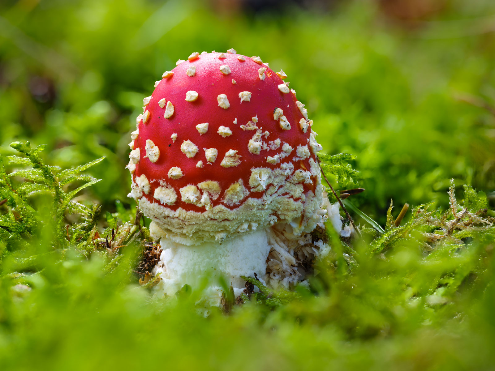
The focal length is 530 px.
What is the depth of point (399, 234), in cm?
12.9
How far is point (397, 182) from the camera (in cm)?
16.7
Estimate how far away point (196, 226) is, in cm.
11.9
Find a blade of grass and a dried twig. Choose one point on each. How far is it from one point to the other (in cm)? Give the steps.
Blade of grass: pixel (363, 215), depth ≈ 14.7 cm
Dried twig: pixel (339, 199), depth ≈ 13.7 cm
Gap across the image ≈ 1.0 cm
Depth gap = 14.7 − 13.7 = 1.0 cm
Total distance = √(gap across the image² + depth gap²) = √(1.0² + 1.0²) = 1.4 cm
